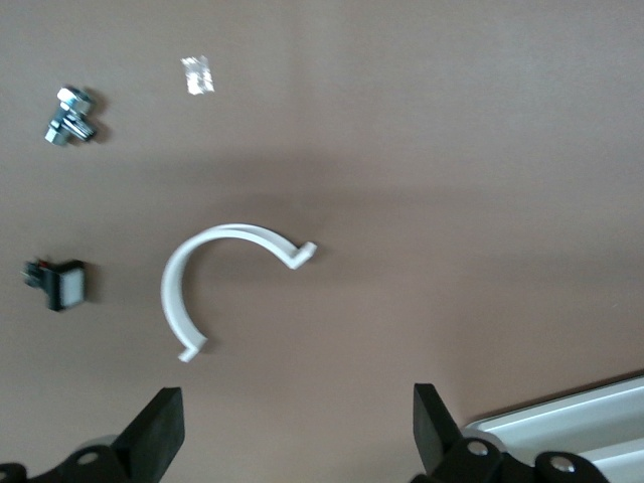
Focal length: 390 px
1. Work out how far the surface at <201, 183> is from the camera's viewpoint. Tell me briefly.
38.6 centimetres or so.
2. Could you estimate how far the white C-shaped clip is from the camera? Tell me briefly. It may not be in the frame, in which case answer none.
41.2 centimetres, roughly.
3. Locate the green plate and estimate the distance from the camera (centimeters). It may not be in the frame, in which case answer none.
none
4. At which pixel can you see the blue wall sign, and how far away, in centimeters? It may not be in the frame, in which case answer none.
none
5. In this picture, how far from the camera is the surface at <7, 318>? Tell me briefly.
Close to 46.5 centimetres.
